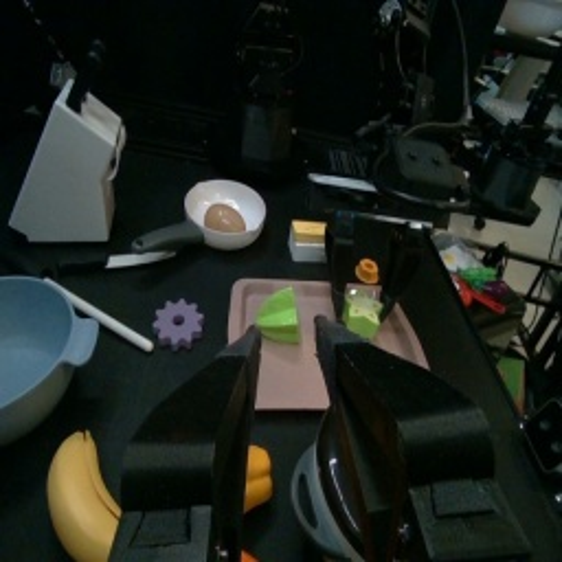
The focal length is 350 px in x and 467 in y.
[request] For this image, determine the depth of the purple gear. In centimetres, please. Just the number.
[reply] 36.6
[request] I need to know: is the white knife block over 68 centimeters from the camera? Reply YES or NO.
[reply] NO
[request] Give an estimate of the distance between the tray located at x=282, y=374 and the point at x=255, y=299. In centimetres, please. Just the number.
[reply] 9.2
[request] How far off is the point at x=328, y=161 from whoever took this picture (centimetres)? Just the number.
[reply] 70.0
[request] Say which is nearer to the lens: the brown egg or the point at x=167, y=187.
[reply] brown egg
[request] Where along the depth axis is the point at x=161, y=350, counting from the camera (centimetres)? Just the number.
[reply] 35.2
